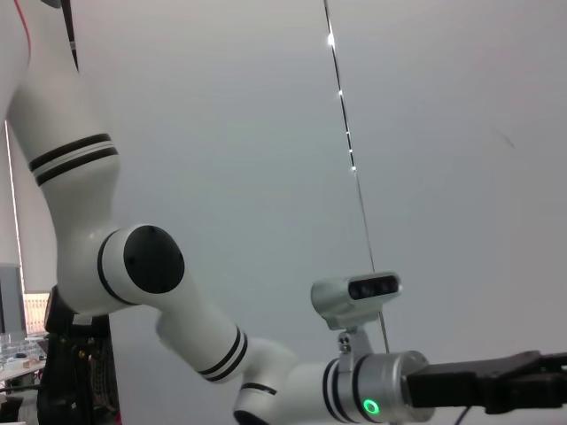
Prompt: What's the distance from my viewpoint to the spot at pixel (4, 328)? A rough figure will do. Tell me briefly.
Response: Somewhere near 396 centimeters.

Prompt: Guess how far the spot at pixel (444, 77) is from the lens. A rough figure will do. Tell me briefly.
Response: Somewhere near 85 centimeters.

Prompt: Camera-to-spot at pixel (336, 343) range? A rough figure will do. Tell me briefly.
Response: Looks like 82 centimeters.

